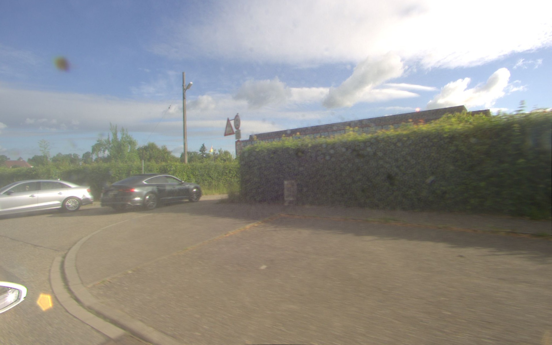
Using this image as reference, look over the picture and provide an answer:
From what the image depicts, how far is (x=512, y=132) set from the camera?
6483 millimetres

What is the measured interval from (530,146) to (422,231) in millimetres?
3245

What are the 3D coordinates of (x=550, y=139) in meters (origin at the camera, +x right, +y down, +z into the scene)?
(5.91, -0.78, 6.08)

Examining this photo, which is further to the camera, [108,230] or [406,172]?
[406,172]

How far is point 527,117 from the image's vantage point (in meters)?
6.52

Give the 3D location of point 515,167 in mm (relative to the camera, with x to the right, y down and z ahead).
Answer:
(5412, -231, 6385)

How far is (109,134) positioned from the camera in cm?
2632

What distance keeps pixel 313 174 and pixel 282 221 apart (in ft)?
8.73

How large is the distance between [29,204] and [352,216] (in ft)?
39.1

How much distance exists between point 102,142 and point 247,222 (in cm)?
2413

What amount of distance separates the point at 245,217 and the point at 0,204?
942cm

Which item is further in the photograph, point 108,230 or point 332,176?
point 332,176

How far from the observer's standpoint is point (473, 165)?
6.92 metres

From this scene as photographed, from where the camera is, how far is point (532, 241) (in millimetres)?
4929

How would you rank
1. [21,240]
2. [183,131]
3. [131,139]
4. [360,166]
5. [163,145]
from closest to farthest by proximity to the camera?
[21,240] → [360,166] → [183,131] → [131,139] → [163,145]

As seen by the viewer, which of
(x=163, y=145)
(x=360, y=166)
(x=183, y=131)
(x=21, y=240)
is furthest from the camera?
(x=163, y=145)

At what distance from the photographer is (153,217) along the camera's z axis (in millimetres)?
8730

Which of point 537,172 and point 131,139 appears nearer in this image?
point 537,172

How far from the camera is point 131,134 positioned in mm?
26812

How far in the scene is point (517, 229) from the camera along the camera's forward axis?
547 centimetres

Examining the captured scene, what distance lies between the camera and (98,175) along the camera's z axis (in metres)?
17.2

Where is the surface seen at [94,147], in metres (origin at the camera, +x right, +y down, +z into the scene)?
(-16.50, -2.65, 25.62)

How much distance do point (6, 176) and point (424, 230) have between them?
119 feet
